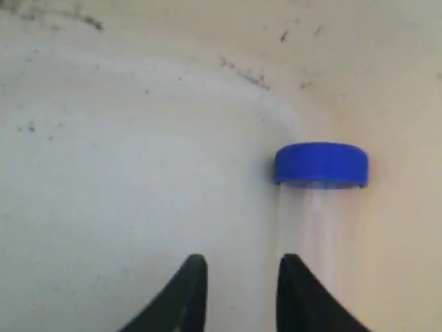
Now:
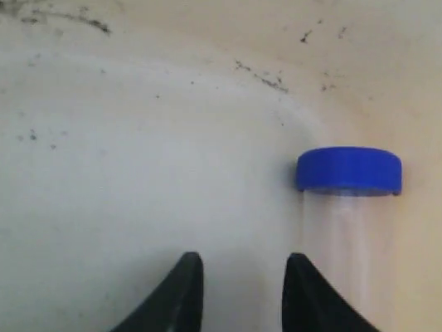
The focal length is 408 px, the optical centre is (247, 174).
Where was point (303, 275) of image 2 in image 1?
on the gripper
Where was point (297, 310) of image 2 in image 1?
on the gripper
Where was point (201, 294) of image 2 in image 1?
on the gripper
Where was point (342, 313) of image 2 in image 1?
on the gripper
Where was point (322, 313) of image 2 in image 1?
on the gripper
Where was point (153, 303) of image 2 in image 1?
on the gripper
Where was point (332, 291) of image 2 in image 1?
on the gripper
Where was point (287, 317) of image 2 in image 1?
on the gripper
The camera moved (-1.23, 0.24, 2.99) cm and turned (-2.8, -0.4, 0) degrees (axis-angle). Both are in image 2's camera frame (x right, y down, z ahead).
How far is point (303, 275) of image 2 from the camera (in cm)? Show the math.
Same point in image 1: it moves with the camera, so can't triangulate
Depth by eye: about 10.3 cm
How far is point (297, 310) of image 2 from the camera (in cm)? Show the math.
Same point in image 1: it moves with the camera, so can't triangulate
Depth by eye: about 9.9 cm
